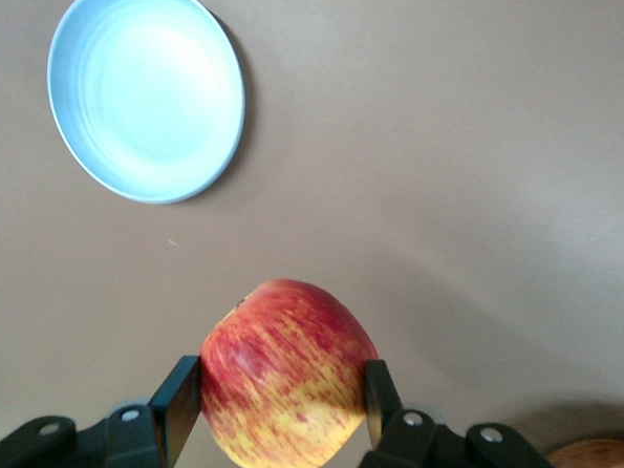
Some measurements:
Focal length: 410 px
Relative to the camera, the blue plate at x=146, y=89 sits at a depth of 39cm.
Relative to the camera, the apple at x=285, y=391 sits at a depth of 13cm.
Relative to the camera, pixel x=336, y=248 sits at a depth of 41cm.
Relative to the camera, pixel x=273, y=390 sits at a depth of 13cm.
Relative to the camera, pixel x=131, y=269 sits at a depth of 46cm.
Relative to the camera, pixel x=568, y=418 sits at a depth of 42cm.
